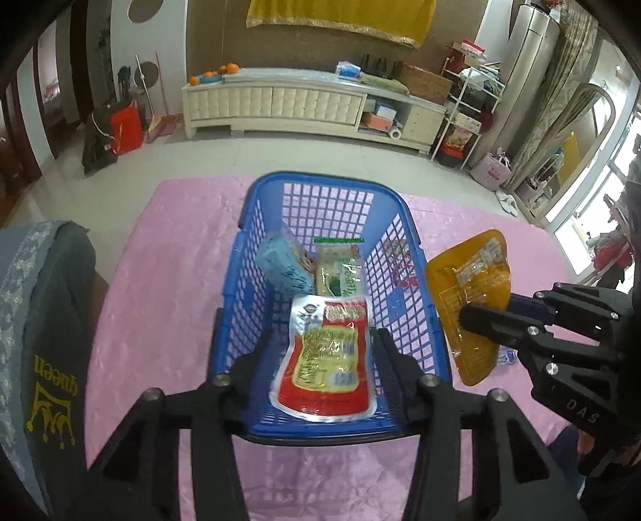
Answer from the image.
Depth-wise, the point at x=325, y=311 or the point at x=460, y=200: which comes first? point at x=325, y=311
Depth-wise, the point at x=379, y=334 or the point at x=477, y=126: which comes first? point at x=379, y=334
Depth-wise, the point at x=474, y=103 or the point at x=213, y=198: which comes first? point at x=213, y=198
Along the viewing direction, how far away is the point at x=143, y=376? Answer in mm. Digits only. 216
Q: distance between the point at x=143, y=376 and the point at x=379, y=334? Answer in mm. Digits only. 284
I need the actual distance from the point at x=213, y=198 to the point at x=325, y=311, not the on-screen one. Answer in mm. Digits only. 297
